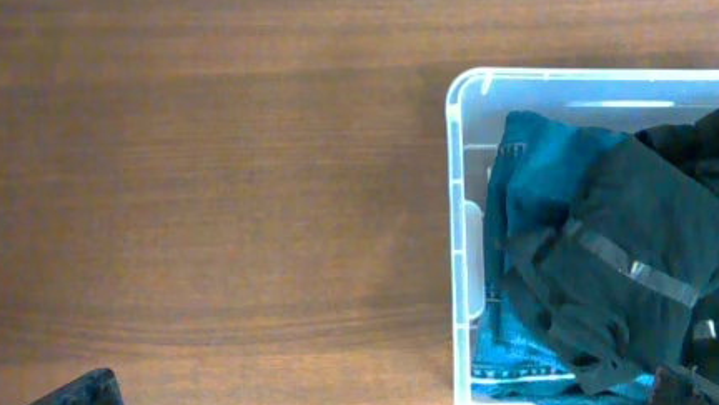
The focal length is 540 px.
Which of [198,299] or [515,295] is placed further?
[198,299]

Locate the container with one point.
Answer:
(465, 237)

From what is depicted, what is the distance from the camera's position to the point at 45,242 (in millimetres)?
535

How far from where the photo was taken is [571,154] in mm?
404

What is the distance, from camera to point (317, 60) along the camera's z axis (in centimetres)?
55.9

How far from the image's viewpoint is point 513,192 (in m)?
0.42

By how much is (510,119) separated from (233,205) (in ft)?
0.89

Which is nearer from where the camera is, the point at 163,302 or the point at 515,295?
the point at 515,295

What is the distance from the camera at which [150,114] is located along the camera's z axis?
0.56 m

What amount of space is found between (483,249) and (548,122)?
112 millimetres

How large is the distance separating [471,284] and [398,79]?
238 millimetres

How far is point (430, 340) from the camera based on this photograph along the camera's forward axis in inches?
19.29

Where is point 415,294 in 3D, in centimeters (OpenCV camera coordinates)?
(5.2, 8.5, 50.0)

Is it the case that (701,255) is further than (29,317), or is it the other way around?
(29,317)

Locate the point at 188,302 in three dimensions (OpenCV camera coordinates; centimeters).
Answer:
(-15.8, 9.3, 51.2)

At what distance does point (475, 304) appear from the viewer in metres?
0.41

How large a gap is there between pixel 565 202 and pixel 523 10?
0.25 meters

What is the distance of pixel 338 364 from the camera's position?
49.1 cm
